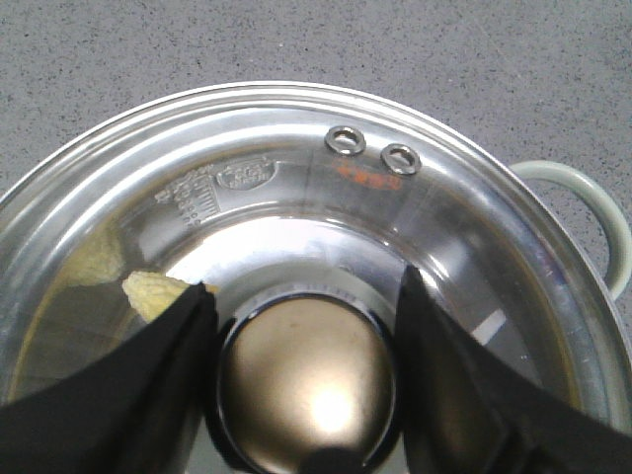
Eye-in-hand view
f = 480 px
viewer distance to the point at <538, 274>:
19 cm
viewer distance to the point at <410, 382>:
11 cm
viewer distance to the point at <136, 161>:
19 cm
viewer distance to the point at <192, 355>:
10 cm
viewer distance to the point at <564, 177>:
22 cm
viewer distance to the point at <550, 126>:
37 cm
